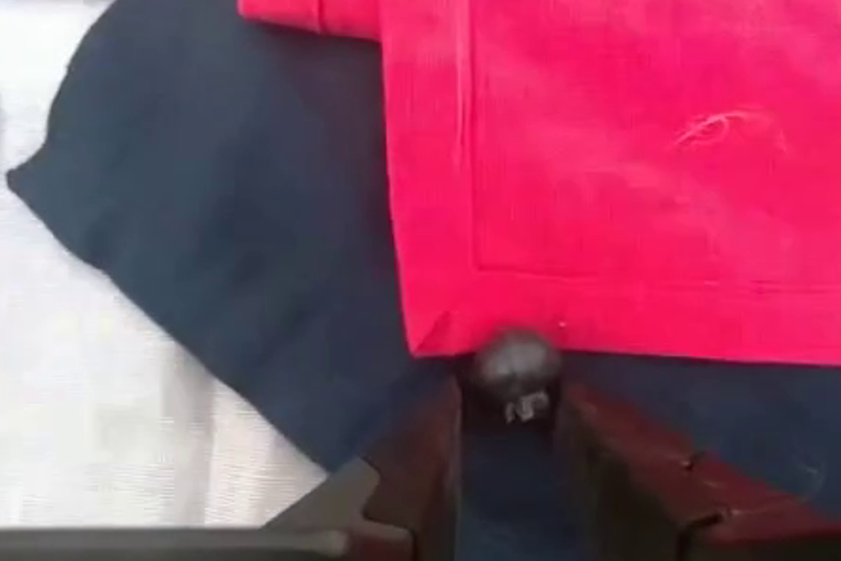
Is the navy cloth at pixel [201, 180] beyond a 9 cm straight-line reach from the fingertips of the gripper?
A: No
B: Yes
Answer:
A
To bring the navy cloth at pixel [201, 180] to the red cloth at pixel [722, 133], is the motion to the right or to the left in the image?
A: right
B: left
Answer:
A
